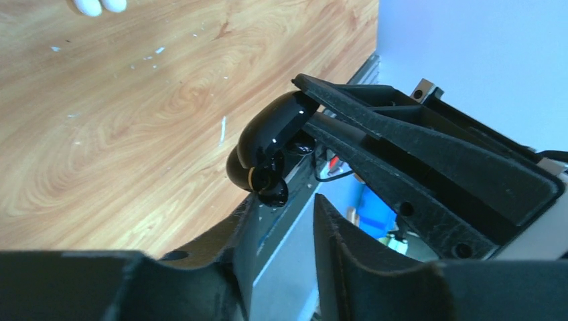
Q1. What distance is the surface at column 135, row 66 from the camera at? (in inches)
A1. Looks like 8.3 inches.

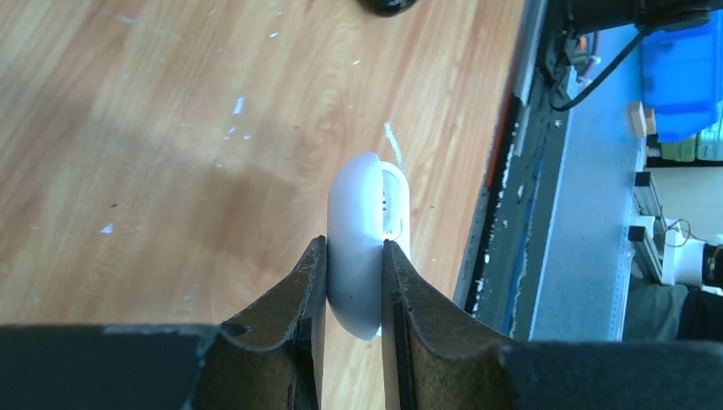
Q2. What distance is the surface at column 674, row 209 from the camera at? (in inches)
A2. Looks like 139.7 inches.

